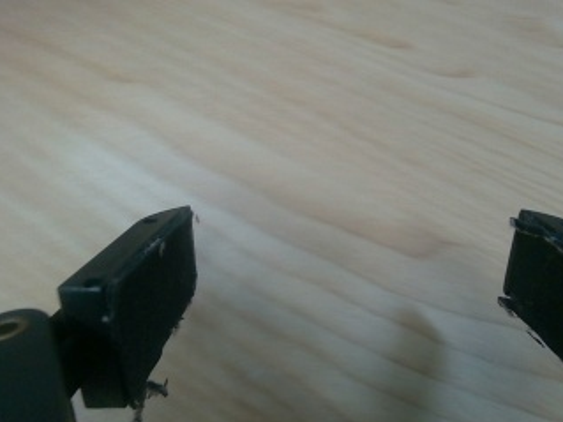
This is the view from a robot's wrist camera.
Input: Is the spot at (7,48) nearer than 0.2 meters to the camera or not?
Output: Yes
Input: Which one's nearer, the spot at (9,122) or the spot at (182,304)?
Output: The spot at (182,304)
Input: From where the camera is, is the spot at (517,45) the more distant one compared to the spot at (136,212)?
Output: Yes
Input: I want to know how far the spot at (343,83) is from the camera. (Unit: meters)
Output: 0.167 meters
